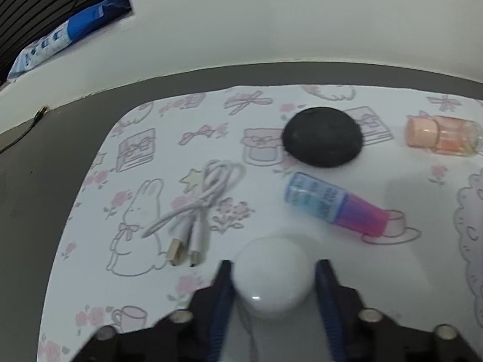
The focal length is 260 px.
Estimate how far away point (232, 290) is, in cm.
10.8
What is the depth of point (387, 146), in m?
0.169
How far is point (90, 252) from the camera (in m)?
0.140
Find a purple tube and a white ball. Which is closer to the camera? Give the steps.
Purple tube: pixel (327, 201), depth: about 12.9 cm
White ball: pixel (272, 272), depth: about 10.5 cm
Comparison: 10.5 < 12.9
Closer to the camera: white ball
